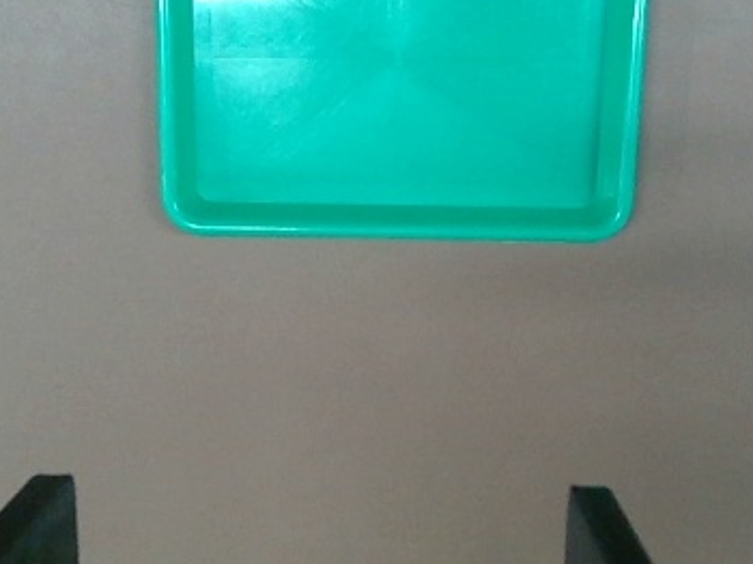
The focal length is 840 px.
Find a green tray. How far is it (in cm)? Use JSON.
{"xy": [403, 48], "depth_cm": 59.8}
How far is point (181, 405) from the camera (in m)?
0.655
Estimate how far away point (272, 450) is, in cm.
66.2
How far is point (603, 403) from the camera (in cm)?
65.5
